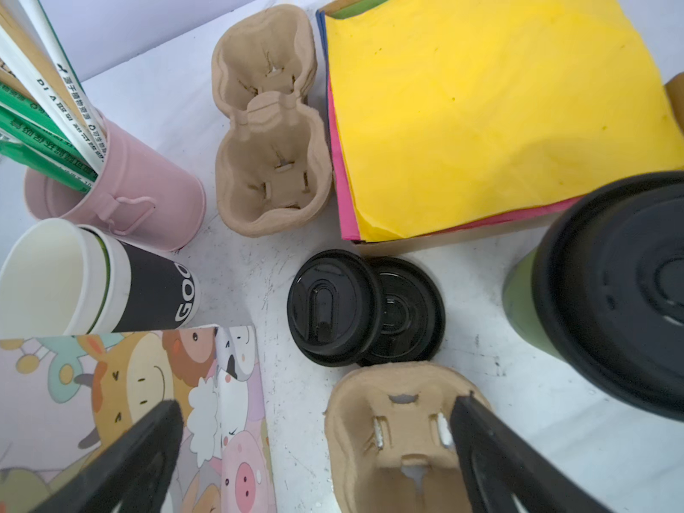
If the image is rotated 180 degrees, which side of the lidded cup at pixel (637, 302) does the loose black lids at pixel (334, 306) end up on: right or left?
right

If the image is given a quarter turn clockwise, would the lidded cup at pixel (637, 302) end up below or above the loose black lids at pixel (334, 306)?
below

